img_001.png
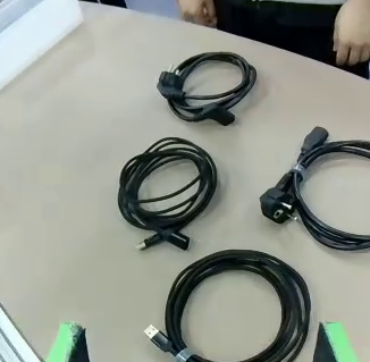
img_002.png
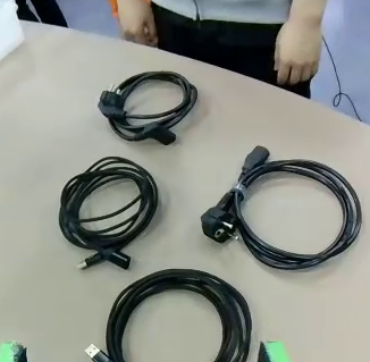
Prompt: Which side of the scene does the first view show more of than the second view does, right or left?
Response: Left.

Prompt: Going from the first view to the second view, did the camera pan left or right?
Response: Right.

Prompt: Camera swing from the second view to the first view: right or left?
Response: Left.

